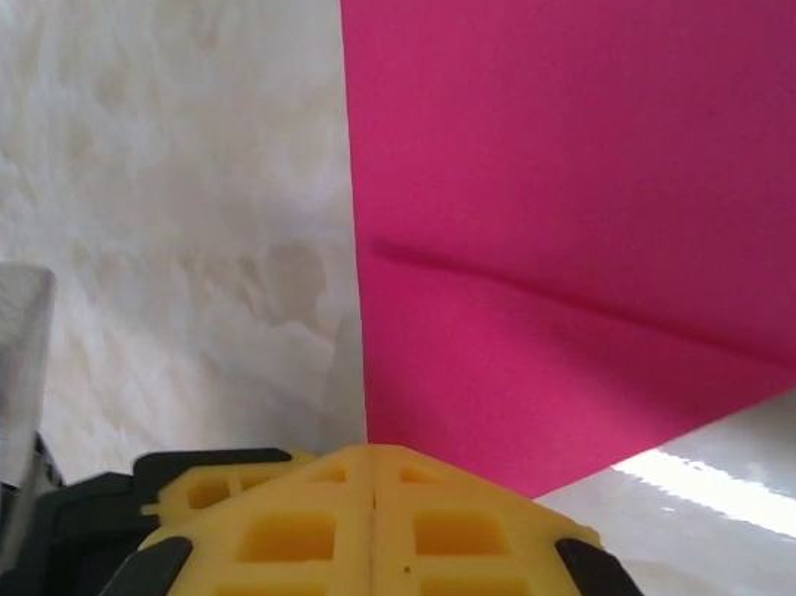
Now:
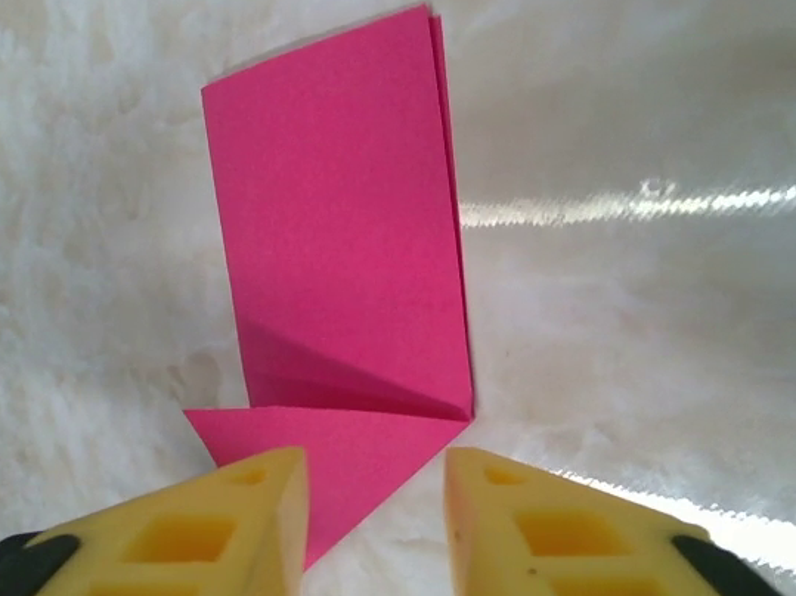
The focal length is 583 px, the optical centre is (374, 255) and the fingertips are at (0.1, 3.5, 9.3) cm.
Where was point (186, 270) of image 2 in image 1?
[288, 121]
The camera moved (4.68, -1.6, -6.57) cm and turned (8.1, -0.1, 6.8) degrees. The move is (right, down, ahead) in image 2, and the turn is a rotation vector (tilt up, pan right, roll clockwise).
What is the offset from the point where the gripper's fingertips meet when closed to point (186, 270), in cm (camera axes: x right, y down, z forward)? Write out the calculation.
Match in image 1: (288, 121)
Lens distortion: small
Corrected for the turn = (288, 121) rotated by (-8.1, 0.1, -6.8) degrees = (281, 216)
Parallax in x = 281 - 186 = 95 px
Pixels from centre = 281 - 374 = -93 px
Depth = (focal length * move right - pixels from centre * move ahead) / parallax = (583 * 4.68 - (-93) * (-6.57)) / 95 = (2728.44 - 611.01) / 95 = 2117.43 / 95 = 22.3 cm
Right of the camera = (x - centre x) * depth / focal length = (186 - 374) * 22.3 / 583 = -7.2 cm
Down from the camera = (y - centre y) * depth / focal length = (270 - 255) * 22.3 / 583 = 0.6 cm
Offset = (right, down, depth) - fingertips = (-7.2, 0.6, 22.3) - (0.1, 3.5, 9.3) = (-7.3, -2.9, 13.0) cm
Between the fingers? no
